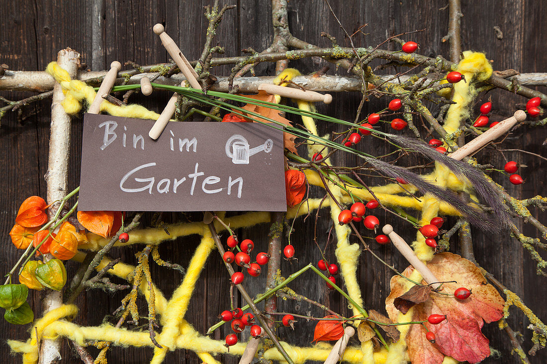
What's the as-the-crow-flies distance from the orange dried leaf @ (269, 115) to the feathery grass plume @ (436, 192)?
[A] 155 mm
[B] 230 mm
B

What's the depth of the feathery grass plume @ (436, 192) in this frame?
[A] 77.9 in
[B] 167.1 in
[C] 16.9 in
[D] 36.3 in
C

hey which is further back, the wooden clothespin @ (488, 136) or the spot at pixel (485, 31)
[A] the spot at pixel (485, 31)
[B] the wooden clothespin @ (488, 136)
A

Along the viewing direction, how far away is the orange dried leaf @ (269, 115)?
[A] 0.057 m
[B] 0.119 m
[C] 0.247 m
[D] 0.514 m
D

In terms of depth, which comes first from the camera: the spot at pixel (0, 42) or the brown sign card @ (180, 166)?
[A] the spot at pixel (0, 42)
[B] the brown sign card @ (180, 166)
B

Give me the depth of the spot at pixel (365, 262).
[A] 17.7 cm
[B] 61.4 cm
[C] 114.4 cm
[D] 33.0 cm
B

